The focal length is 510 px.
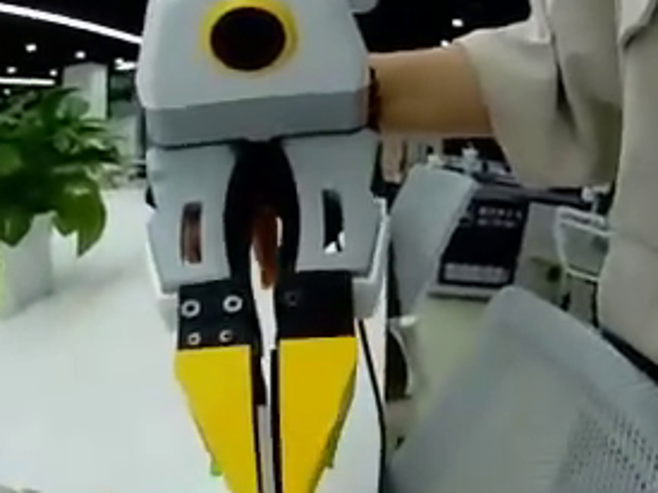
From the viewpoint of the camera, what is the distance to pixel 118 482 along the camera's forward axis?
0.297 metres

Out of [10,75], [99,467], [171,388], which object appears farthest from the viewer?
[10,75]

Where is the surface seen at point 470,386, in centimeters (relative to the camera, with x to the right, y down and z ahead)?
(9.0, 8.5, 30.0)

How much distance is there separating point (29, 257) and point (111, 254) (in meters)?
0.282

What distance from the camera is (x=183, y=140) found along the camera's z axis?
6.71 inches

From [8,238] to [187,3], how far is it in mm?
581

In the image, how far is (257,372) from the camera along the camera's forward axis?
12.4 centimetres

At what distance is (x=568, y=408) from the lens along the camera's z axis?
0.215 m

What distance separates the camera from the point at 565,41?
25.8 cm

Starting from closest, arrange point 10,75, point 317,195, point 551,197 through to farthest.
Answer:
point 317,195, point 551,197, point 10,75

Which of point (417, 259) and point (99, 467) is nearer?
point (99, 467)

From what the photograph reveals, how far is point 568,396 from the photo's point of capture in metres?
0.219

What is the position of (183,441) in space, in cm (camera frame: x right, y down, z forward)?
(-11.1, 14.8, 35.4)

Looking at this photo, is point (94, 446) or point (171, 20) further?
point (94, 446)

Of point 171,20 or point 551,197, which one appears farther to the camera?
point 551,197

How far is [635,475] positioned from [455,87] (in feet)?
0.721

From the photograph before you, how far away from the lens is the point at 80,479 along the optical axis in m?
0.293

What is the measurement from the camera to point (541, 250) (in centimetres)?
271.0

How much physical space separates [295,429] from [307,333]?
0.026 m

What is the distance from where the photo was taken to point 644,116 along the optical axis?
193 mm

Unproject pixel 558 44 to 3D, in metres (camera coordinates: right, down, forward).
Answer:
(0.138, -0.125, 0.263)

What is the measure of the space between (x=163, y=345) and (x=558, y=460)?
1.416 ft

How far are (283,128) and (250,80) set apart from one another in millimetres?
24
